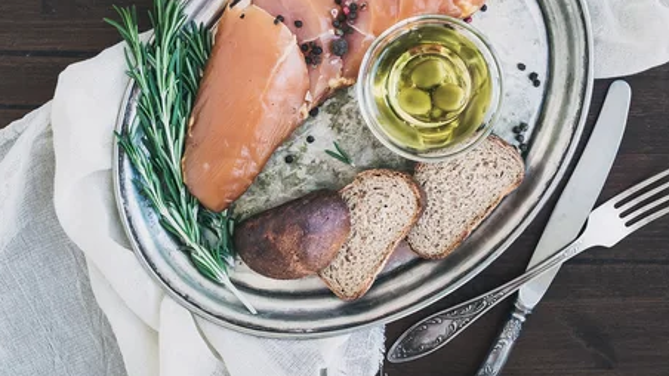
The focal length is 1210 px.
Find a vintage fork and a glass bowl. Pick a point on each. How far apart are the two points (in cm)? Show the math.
Vintage fork: at (592, 236), depth ≈ 67.9 cm
Glass bowl: at (403, 73), depth ≈ 66.7 cm
Gap across the image ≈ 14.1 cm
Depth gap = 67.9 - 66.7 = 1.2 cm
Distance = sqrt(gap across the image^2 + depth gap^2) = sqrt(14.1^2 + 1.2^2) = 14.2 cm
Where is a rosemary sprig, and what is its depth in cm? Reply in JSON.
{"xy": [167, 129], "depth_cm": 65.2}
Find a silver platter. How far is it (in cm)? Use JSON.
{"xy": [514, 28], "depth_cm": 67.8}
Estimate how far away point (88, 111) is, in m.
0.657
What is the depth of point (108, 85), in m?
0.661
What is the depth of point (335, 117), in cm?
67.7
